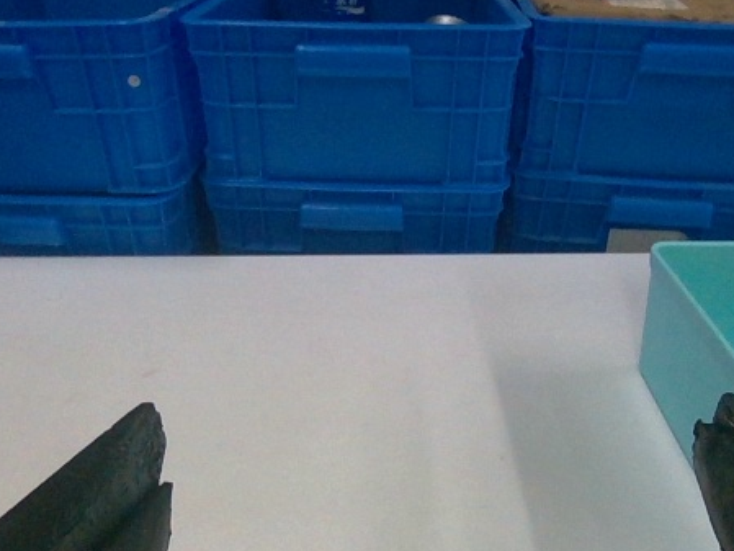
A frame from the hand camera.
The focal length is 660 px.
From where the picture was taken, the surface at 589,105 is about 0.637 m away.
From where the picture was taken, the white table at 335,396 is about 0.467 m away.
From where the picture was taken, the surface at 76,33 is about 0.539 m away.
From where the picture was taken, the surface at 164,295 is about 0.575 m away.
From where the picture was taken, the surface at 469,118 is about 0.613 m away.
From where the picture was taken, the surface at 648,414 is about 0.444 m away.
